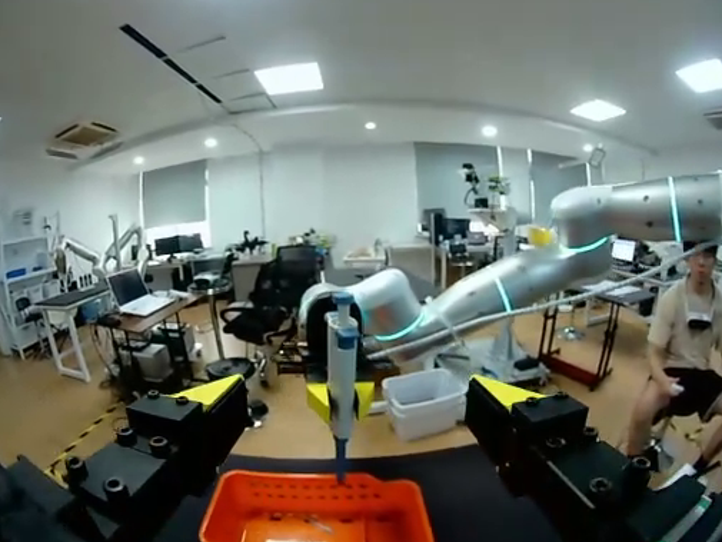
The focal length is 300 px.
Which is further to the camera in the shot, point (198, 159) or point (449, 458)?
point (198, 159)

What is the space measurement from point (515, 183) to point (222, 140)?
518.5cm

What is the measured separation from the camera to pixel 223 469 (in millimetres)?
448

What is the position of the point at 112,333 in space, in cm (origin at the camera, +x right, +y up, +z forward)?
(-153.3, -39.4, 137.9)

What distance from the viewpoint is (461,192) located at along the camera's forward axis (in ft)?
16.908

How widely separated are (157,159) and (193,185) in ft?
3.047

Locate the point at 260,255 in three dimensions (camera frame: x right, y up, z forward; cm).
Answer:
(-137.4, 21.5, 401.7)

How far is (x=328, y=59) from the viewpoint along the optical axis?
2160mm

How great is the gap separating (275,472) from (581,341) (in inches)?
122.71

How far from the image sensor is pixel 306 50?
77.41 inches

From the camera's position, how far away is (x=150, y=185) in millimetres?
4806

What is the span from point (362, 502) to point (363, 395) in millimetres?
261

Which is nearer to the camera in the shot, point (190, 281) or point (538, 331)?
point (538, 331)

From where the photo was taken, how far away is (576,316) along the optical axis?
3075mm

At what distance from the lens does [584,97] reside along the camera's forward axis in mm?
2343

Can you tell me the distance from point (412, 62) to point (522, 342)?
111.68 inches

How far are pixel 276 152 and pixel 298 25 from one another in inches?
128.45

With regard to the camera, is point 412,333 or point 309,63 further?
point 309,63

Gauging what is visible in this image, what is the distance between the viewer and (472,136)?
4.410m

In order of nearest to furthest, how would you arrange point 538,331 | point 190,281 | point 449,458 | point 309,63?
1. point 449,458
2. point 309,63
3. point 538,331
4. point 190,281

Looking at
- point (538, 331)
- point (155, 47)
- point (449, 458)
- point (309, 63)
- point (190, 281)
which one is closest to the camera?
point (449, 458)

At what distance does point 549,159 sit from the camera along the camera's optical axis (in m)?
5.004

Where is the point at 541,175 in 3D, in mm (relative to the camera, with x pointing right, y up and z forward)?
(3594, 1895, 5063)
